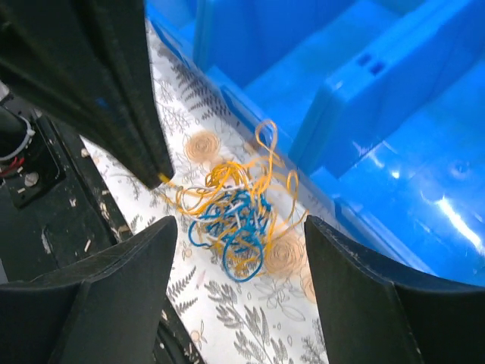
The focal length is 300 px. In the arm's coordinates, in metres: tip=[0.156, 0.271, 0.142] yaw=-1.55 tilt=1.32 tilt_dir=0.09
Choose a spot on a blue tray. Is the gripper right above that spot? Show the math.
Blue tray: pixel (369, 86)
Spot straight below the gripper: (277, 267)
Offset right in the picture ≈ 0.078 m
Offset up in the picture ≈ 0.087 m
Picture right, in the arm's axes = (cos(yaw), sin(yaw)) = (cos(-1.55), sin(-1.55)) = (0.021, -1.000)
Picture up, in the arm's axes = (-sin(yaw), cos(yaw)) = (1.000, 0.021)
Move = offset right · picture right + offset up · picture up = 0.078 · (0.021, -1.000) + 0.087 · (1.000, 0.021) = (0.089, -0.076) m
Goal = tip + move = (0.156, 0.271) + (0.089, -0.076) = (0.245, 0.195) m
Distance to move = √(0.089² + (-0.076)²) = 0.117 m
Lined up (within 0.02 m)? 0.117 ≥ 0.02, so no
